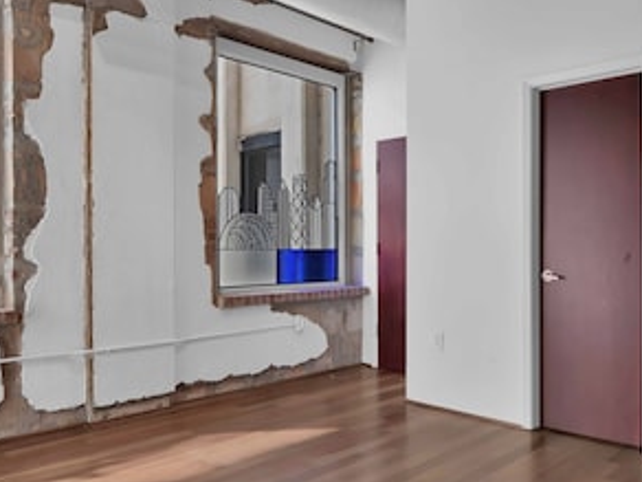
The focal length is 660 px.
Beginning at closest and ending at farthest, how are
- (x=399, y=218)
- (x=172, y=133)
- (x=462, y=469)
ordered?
(x=462, y=469), (x=172, y=133), (x=399, y=218)

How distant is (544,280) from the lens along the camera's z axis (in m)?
4.05

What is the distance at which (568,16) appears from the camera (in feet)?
12.8

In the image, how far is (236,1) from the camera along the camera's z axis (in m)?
5.07

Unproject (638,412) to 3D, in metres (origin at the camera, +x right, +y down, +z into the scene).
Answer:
(1.74, 0.94, 3.64)

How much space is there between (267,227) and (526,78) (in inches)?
91.8

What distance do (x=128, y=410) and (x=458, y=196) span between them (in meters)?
2.59

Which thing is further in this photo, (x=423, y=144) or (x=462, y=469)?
(x=423, y=144)

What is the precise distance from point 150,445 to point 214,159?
7.03 feet

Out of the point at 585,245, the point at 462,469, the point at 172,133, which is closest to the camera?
the point at 462,469

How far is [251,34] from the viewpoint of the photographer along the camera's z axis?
5.19 m

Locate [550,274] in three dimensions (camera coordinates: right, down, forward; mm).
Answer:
(1373, 205, 4007)

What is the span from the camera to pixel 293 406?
454 cm

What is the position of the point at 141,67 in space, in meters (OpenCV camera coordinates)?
(-1.19, -1.14, 4.40)

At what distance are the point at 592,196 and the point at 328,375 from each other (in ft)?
8.90

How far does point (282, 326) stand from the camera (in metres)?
5.36

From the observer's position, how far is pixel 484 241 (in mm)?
4249

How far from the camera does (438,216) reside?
4508 millimetres

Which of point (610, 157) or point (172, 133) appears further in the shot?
point (172, 133)

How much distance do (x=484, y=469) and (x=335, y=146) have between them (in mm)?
3544

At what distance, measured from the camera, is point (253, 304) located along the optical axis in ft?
16.8

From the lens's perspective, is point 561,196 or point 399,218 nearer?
point 561,196

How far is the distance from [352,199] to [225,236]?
1469mm
